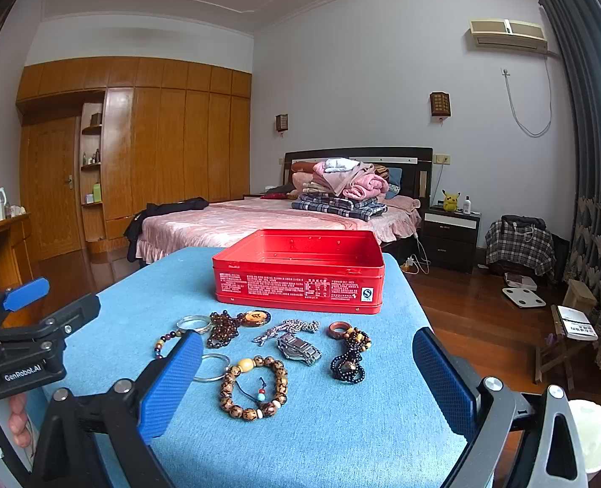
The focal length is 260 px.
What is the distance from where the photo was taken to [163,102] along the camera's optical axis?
2742 millimetres

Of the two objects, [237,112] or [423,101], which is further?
[237,112]

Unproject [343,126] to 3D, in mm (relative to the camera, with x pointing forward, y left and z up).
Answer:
(2790, -490, 1381)

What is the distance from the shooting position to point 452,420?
61 mm

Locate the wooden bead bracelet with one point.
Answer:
[253,386]

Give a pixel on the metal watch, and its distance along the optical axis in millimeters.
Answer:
(300, 349), 248 millimeters

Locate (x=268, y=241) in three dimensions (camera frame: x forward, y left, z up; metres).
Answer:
(0.577, 0.071, 0.007)

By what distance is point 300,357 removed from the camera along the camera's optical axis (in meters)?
0.244

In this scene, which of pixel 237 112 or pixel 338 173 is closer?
pixel 338 173

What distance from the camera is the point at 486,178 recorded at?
1.869 m

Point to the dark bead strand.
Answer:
[349, 355]

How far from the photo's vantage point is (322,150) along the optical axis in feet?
9.996

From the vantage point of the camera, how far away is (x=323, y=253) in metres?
0.560

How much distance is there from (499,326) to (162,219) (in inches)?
84.91

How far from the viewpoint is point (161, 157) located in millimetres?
2941

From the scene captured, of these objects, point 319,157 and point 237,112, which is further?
point 237,112

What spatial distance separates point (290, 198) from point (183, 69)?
2541mm

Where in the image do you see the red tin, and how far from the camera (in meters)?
[300,270], 0.338 meters

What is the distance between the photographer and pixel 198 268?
520mm

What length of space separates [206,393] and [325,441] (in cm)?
11.5

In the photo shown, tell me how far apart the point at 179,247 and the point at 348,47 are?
2.987 meters
